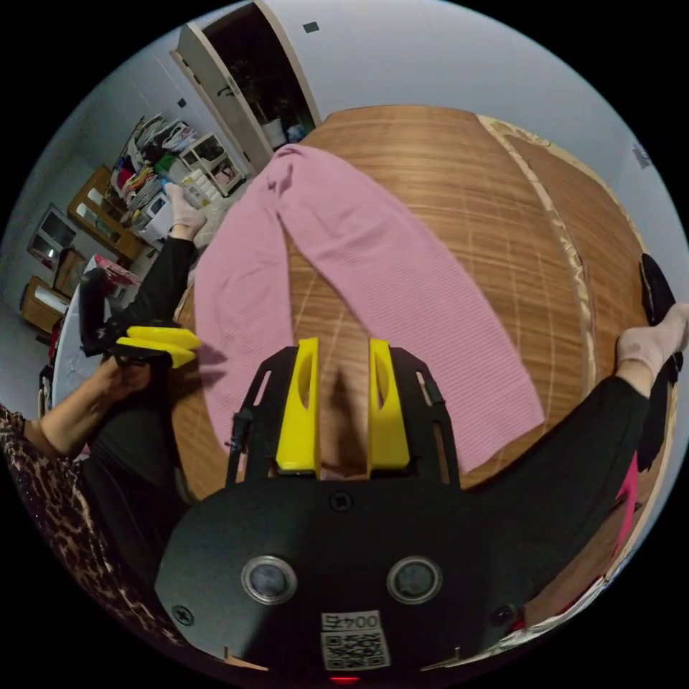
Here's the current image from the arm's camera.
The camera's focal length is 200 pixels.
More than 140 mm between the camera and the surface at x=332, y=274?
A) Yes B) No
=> A
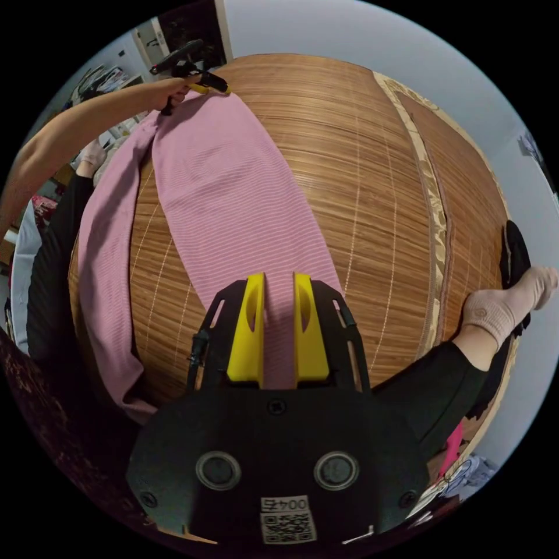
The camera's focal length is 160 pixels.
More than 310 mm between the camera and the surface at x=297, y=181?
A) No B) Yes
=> A
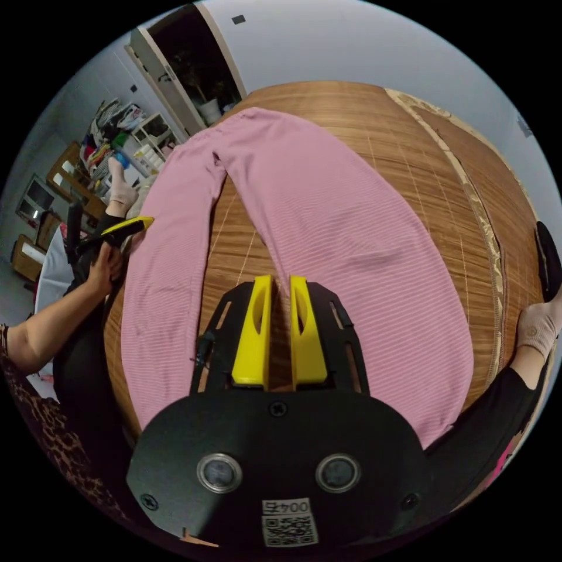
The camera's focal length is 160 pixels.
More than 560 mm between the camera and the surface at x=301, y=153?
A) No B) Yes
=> A
